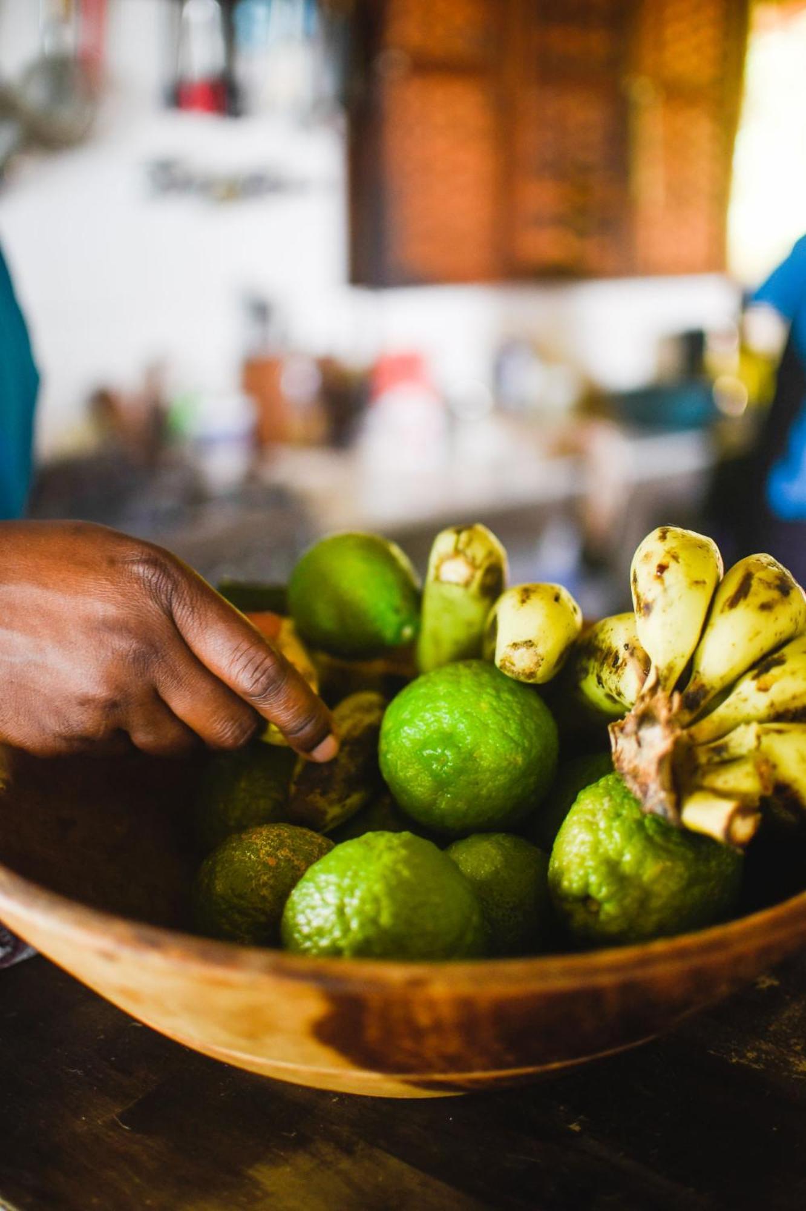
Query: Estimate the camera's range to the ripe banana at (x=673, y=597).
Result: Approx. 53.1 cm
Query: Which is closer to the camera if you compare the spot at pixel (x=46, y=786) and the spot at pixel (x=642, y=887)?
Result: The spot at pixel (x=642, y=887)
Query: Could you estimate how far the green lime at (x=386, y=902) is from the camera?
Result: Approx. 46.4 cm
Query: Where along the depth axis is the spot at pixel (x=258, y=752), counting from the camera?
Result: Approx. 59.7 cm
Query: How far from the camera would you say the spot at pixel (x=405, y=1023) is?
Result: Approx. 42.1 cm
